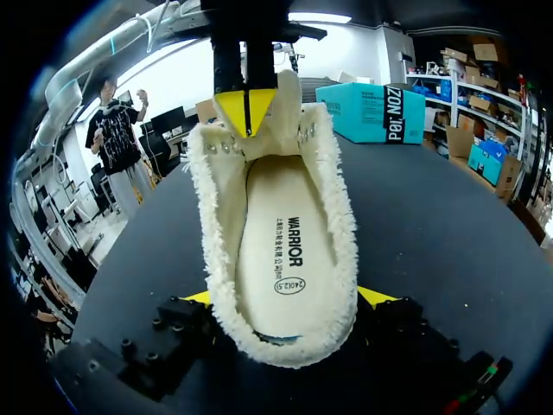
The surface at (200, 144) has a depth from the camera of 3.8 inches.
The printed insole at (290, 251) has a depth from the camera of 4.6 inches.
The printed insole at (290, 251) and the tongue at (289, 98) are 4.5 inches apart.
The surface at (219, 101) sits 3.8 inches from the camera.
The surface at (185, 201) and the surface at (301, 284) sit about 9.1 inches from each other.
Taking depth into account, the surface at (365, 170) and the surface at (338, 92) are 10.9 inches apart.
Seen from the camera, the tongue at (289, 98) lies at a depth of 4.7 inches.
Along the camera's viewing axis, the surface at (338, 92) is 14.4 inches out.
